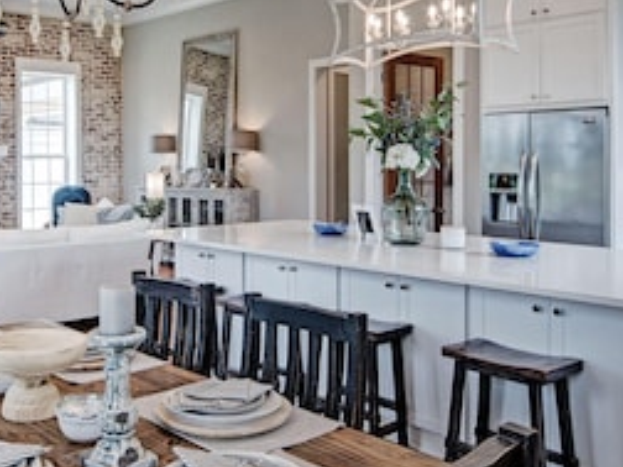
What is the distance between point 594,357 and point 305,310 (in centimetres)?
127

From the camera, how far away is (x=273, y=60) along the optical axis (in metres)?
7.81

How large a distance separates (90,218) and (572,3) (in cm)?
480

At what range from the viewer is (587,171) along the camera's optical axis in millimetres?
5106

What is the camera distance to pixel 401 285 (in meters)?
3.38

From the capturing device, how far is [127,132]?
967 cm

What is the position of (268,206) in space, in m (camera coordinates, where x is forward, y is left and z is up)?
(7.96, 0.49, 0.31)

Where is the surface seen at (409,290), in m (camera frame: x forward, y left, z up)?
(3.36, -0.40, -0.23)

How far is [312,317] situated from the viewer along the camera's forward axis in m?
2.16

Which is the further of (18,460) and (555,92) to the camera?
(555,92)

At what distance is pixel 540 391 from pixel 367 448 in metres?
1.44

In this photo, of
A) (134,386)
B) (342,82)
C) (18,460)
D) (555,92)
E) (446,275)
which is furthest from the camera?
(342,82)

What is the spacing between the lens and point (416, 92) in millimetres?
8147

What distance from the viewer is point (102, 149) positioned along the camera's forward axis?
9.59 meters

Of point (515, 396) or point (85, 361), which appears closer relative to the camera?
point (85, 361)

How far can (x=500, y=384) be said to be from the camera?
318 cm

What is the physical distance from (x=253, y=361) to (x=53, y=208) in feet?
24.3

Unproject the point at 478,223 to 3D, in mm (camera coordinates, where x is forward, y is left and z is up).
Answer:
(5703, -1169, 99)

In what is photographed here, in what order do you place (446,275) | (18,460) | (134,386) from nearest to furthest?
1. (18,460)
2. (134,386)
3. (446,275)

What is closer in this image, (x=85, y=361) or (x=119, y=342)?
(x=119, y=342)

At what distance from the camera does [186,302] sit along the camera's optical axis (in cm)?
246

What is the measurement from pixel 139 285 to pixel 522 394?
1553mm

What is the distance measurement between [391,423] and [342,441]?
163 centimetres
